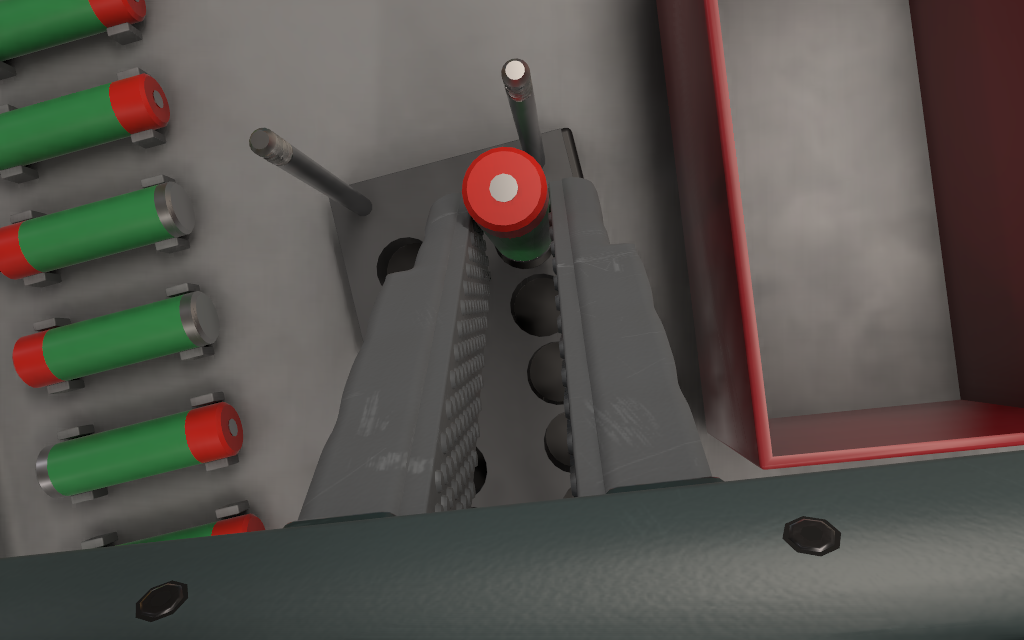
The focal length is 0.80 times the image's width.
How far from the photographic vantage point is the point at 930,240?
10.44 inches

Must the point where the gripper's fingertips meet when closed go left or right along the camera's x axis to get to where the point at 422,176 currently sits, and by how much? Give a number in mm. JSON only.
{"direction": "left", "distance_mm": 30}

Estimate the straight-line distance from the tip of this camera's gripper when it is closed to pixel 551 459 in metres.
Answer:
0.081

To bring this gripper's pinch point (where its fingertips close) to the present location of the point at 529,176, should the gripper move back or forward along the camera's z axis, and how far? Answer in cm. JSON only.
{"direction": "back", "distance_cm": 3.4}

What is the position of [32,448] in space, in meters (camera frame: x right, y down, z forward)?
(-0.168, 0.045, 0.287)

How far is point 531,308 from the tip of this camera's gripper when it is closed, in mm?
63

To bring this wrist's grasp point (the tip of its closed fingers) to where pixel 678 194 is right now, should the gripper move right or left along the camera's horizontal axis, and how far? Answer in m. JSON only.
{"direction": "right", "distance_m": 0.054}

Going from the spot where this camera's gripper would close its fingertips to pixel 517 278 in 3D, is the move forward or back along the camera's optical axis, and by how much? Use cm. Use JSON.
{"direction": "forward", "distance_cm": 4.6}

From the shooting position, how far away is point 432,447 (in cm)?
11.0

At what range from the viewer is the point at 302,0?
0.285 metres

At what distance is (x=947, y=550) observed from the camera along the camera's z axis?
67 mm

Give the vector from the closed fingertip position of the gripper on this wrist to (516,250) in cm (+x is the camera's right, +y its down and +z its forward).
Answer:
(0.0, 0.5, 0.0)

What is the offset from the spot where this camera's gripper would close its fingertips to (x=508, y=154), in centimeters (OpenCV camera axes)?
(-0.2, -1.3, -3.4)

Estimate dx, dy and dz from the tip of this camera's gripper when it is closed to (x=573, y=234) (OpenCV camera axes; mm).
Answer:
(11, 5, -41)

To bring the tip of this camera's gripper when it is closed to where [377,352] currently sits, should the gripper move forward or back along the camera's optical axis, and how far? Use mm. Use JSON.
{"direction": "back", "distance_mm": 73}

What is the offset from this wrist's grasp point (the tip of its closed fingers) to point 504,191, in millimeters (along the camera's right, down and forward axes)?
(-3, -5, -34)

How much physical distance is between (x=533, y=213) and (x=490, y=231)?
11 mm

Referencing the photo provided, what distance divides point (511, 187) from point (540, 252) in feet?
0.181

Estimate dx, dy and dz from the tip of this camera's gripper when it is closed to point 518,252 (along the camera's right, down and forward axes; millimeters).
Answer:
(0, 5, 4)
